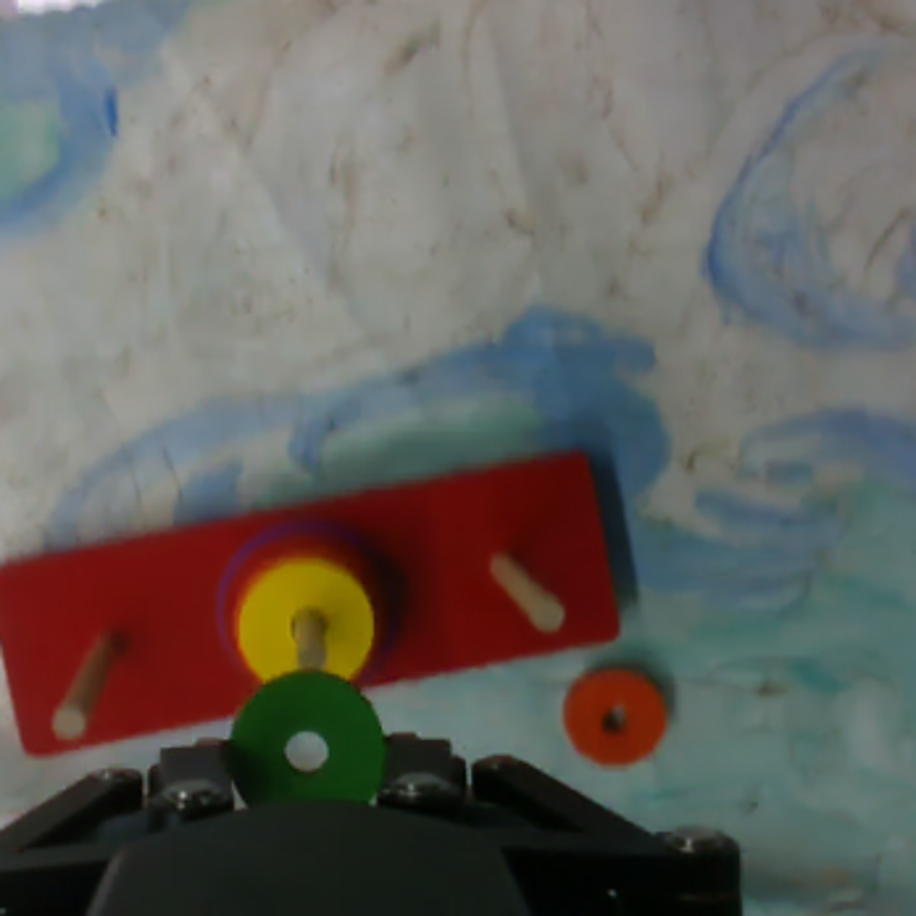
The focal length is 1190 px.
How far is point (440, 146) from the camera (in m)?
0.349
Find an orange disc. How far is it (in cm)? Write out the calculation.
Location: (614, 704)
Endpoints: (564, 717), (667, 717)
Apparent size = 667 - 564 = 103 px
Actual size ≈ 3.1 cm
Depth = focal length × actual size / apparent size = 1190 × 3.1 / 103 = 35.8 cm
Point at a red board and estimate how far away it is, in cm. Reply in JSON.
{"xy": [135, 585], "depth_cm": 34.8}
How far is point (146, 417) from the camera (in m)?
0.353
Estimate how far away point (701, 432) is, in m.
0.358
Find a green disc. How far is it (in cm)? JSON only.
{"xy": [309, 701], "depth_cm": 16.8}
